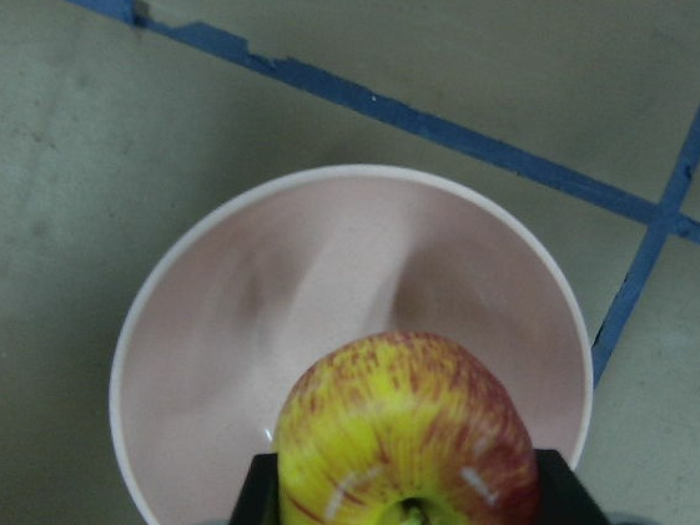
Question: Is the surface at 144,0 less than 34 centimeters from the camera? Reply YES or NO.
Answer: YES

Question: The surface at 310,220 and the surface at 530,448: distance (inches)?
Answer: 4.8 inches

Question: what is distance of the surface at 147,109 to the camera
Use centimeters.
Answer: 22.6 centimeters

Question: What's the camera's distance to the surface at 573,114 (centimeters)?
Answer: 23.7 centimeters

